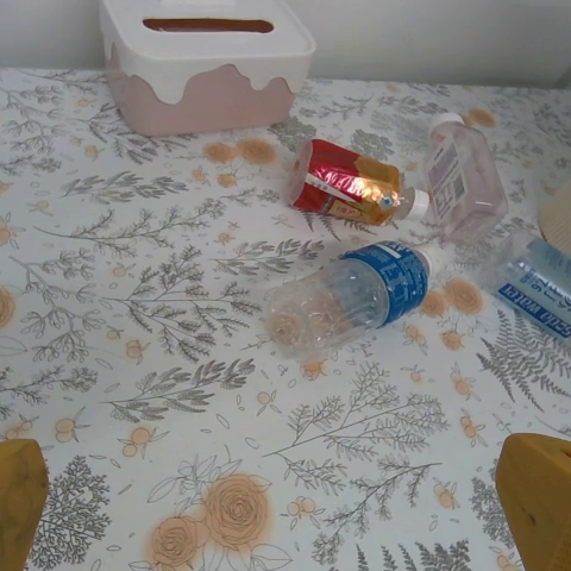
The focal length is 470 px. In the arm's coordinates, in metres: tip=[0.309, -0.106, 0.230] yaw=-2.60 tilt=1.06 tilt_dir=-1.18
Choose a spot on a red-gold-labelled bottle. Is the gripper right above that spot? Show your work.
Red-gold-labelled bottle: at (350, 190)
Spot straight below the gripper: (176, 554)
Offset right in the picture ≈ 0.124 m
Offset up in the picture ≈ 0.281 m
Picture right, in the arm's axes = (cos(yaw), sin(yaw)) = (cos(-2.60), sin(-2.60)) = (-0.857, -0.516)
Picture up, in the arm's axes = (-sin(yaw), cos(yaw)) = (0.516, -0.857)
Move = offset right · picture right + offset up · picture up = 0.124 · (-0.857, -0.516) + 0.281 · (0.516, -0.857) = (0.039, -0.305) m
New position = tip + move = (0.309, -0.106) + (0.039, -0.305) = (0.348, -0.411) m
Length of the move = √(0.039² + (-0.305)²) = 0.307 m
Lined up (within 0.02 m)? 0.307 ≥ 0.02, so no
